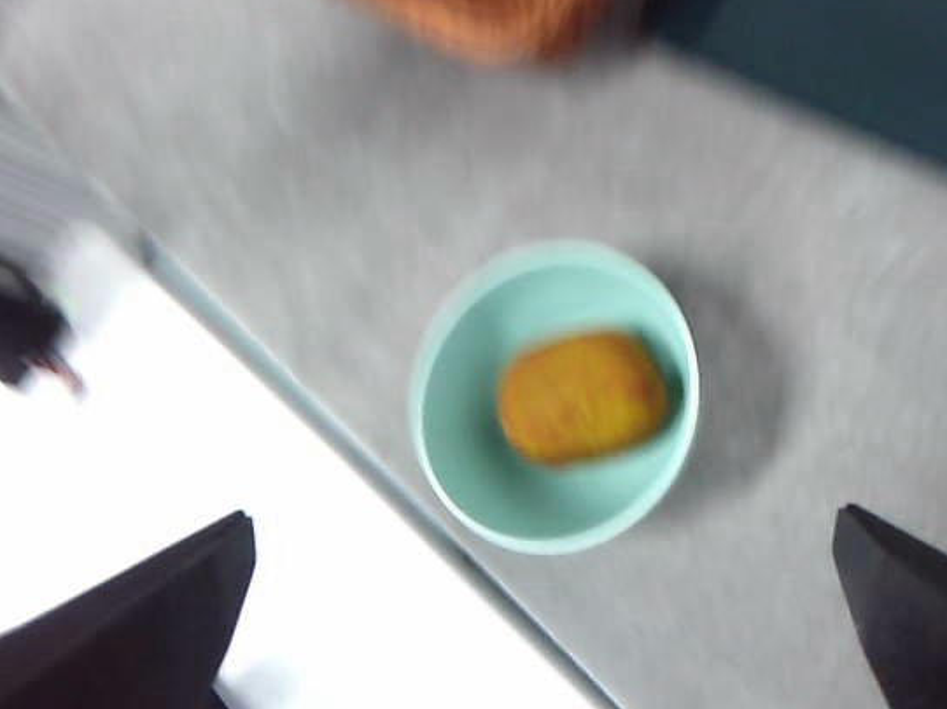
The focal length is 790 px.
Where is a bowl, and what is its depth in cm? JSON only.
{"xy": [469, 468], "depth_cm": 32.8}
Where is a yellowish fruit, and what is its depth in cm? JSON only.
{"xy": [583, 394], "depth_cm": 30.6}
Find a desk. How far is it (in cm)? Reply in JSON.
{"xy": [881, 363], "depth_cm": 30.9}
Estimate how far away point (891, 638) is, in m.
0.105
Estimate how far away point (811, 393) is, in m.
0.316
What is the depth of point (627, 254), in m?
0.365
